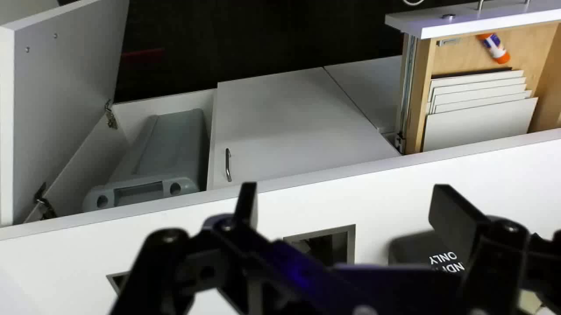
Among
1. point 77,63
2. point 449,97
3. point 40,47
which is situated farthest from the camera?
point 77,63

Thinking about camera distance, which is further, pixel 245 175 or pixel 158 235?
pixel 245 175

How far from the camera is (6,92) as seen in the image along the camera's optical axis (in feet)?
1.779

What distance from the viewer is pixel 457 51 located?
70.0 cm

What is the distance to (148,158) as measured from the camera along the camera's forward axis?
0.968 meters

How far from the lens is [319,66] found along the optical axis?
1.385 metres

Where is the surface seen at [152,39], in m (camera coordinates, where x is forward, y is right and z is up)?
(1.255, -0.508, 0.469)

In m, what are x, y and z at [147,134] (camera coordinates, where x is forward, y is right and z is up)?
(1.115, -0.471, 0.083)

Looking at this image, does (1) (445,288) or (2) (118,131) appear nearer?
(1) (445,288)

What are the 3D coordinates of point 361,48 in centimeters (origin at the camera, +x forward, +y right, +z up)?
(138.9, 34.0, 47.9)

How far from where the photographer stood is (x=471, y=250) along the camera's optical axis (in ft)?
0.418

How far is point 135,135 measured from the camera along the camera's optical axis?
4.361 feet

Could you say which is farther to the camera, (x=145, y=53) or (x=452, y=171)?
(x=145, y=53)

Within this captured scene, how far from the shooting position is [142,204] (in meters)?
0.645

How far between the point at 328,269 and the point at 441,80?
2.445 ft

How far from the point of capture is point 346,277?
9.1cm

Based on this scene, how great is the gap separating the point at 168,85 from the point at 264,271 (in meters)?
1.391

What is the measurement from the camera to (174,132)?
1.103 metres

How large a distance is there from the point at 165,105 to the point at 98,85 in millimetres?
269

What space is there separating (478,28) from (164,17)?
1.073 meters

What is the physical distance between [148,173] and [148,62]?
0.618 metres

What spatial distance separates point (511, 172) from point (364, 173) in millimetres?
346

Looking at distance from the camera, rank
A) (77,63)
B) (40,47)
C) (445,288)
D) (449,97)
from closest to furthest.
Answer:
1. (445,288)
2. (40,47)
3. (449,97)
4. (77,63)
